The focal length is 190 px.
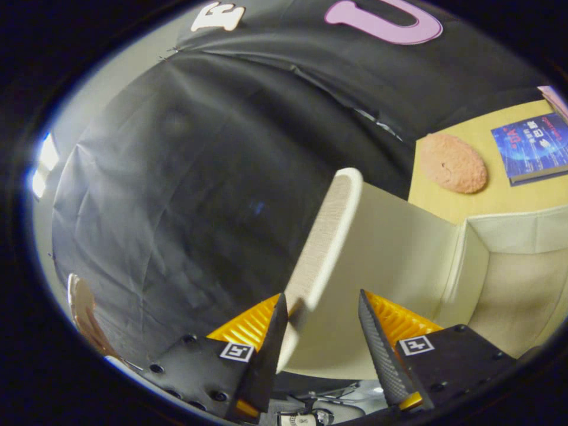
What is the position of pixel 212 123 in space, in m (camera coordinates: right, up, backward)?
(-0.239, 0.316, -0.522)

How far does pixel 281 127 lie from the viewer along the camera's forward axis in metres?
0.544

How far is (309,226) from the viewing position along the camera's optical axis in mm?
546

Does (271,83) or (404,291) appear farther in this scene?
(271,83)

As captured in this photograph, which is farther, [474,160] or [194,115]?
[194,115]

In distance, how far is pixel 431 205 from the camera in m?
0.394

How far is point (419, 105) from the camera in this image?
1.431ft

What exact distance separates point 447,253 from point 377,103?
2.114 ft

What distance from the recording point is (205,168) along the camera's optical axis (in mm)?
520

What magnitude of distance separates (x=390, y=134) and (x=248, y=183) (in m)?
0.548

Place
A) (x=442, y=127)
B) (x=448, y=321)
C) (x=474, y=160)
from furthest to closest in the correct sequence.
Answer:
1. (x=442, y=127)
2. (x=474, y=160)
3. (x=448, y=321)

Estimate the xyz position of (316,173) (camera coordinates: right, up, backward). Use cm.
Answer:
(9.1, 13.4, -54.9)

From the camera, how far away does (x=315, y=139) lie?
0.556 m

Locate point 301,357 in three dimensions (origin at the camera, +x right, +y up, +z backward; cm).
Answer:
(0.6, -12.8, -11.1)

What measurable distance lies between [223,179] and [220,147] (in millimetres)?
115

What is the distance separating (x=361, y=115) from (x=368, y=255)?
0.660 meters

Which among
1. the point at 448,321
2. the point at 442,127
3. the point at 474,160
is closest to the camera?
the point at 448,321

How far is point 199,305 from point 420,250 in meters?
0.574

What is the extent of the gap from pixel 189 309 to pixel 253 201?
424mm

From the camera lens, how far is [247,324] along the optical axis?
0.095 m

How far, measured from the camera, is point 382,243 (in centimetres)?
13.3

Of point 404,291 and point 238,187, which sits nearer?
point 404,291

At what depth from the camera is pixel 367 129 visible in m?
0.572
